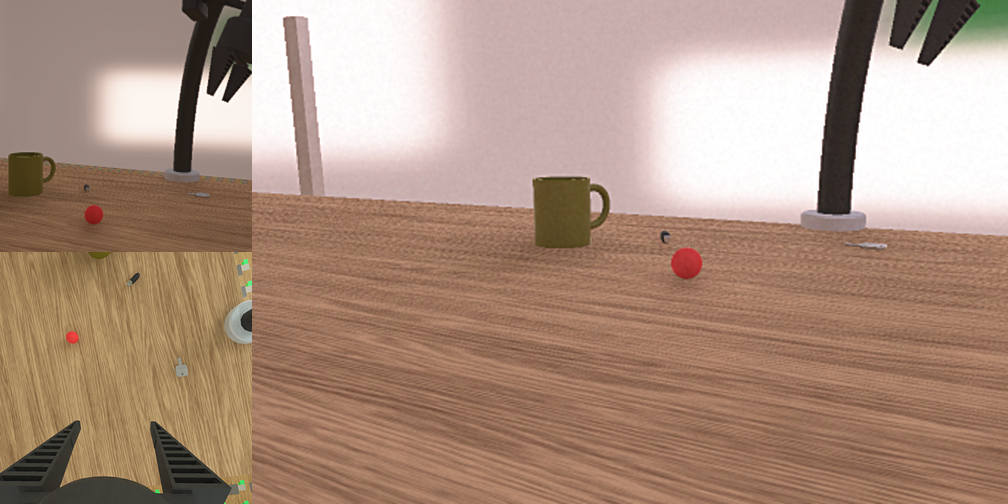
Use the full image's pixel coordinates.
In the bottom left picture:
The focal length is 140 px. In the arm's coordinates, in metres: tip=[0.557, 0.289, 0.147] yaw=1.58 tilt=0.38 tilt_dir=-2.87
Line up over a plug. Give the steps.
Plug: pixel (133, 279)
Going straight down, the gripper lands at: (129, 395)
Offset right in the image ≈ 0.007 m
Offset up in the image ≈ 0.278 m
Image right, in the arm's axes = (cos(yaw), sin(yaw)) = (cos(1.58), sin(1.58)) = (-0.009, 1.000)
Image up, in the arm's axes = (-sin(yaw), cos(yaw)) = (-1.000, -0.009)
Move = offset right × image right + offset up × image up = 0.007 × (-0.009, 1.000) + 0.278 × (-1.000, -0.009) = (-0.278, 0.004) m
New position = tip + move = (0.557, 0.289) + (-0.278, 0.004) = (0.279, 0.293) m
Distance to move = √((-0.278)² + 0.004²) = 0.278 m
Lined up before moving (within 0.02 m)? 0.278 ≥ 0.02, so no
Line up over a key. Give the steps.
Key: pixel (181, 369)
Going straight down, the gripper lands at: (129, 395)
Offset right in the image ≈ 0.123 m
Offset up in the image ≈ 0.068 m
Image right, in the arm's axes = (cos(yaw), sin(yaw)) = (cos(1.58), sin(1.58)) = (-0.009, 1.000)
Image up, in the arm's axes = (-sin(yaw), cos(yaw)) = (-1.000, -0.009)
Move = offset right × image right + offset up × image up = 0.123 × (-0.009, 1.000) + 0.068 × (-1.000, -0.009) = (-0.069, 0.122) m
New position = tip + move = (0.557, 0.289) + (-0.069, 0.122) = (0.488, 0.411) m
Distance to move = √((-0.069)² + 0.122²) = 0.140 m
Lined up before moving (within 0.02 m)? 0.140 ≥ 0.02, so no
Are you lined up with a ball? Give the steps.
Ball: pixel (72, 337)
Going straight down, the gripper lands at: (129, 395)
Offset right in the image ≈ -0.138 m
Offset up in the image ≈ 0.140 m
Image right, in the arm's axes = (cos(yaw), sin(yaw)) = (cos(1.58), sin(1.58)) = (-0.009, 1.000)
Image up, in the arm's axes = (-sin(yaw), cos(yaw)) = (-1.000, -0.009)
Move = offset right × image right + offset up × image up = -0.138 × (-0.009, 1.000) + 0.140 × (-1.000, -0.009) = (-0.139, -0.139) m
New position = tip + move = (0.557, 0.289) + (-0.139, -0.139) = (0.418, 0.150) m
Distance to move = √((-0.139)² + (-0.139)²) = 0.197 m
Lined up (within 0.02 m)? 0.197 ≥ 0.02, so no
